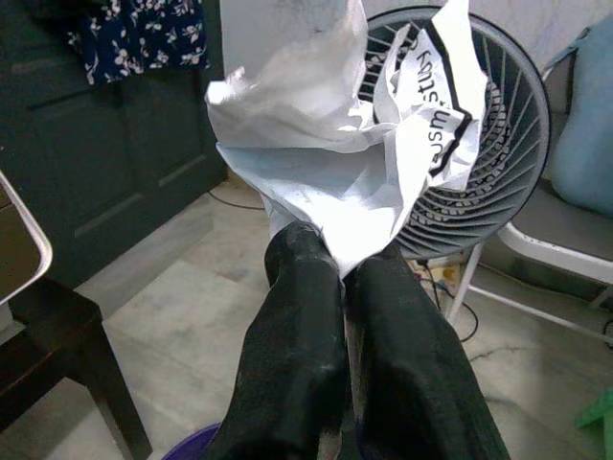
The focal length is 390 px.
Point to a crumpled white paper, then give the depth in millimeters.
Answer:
(349, 152), 100 millimeters

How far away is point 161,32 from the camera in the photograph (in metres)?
1.009

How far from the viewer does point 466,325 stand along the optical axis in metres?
1.045

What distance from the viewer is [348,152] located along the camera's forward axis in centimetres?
10.0

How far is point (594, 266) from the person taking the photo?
734 mm

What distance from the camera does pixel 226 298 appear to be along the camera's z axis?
1.080m

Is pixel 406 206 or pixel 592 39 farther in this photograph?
pixel 592 39

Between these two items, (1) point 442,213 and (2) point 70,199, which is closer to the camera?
(1) point 442,213

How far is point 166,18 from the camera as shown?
3.276ft

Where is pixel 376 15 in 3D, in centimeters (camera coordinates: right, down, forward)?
(6.8, -20.1, 36.7)

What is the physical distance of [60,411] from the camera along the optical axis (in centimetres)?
83.2

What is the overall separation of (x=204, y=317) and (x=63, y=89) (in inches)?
24.93

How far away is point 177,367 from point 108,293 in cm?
32.2

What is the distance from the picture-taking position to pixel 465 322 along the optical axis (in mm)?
1053

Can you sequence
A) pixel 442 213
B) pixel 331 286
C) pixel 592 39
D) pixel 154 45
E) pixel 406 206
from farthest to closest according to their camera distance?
pixel 154 45, pixel 592 39, pixel 442 213, pixel 406 206, pixel 331 286

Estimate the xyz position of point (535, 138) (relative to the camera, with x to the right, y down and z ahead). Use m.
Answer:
(0.223, -0.087, 0.375)

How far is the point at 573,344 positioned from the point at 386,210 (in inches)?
46.89

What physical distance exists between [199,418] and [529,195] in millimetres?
768
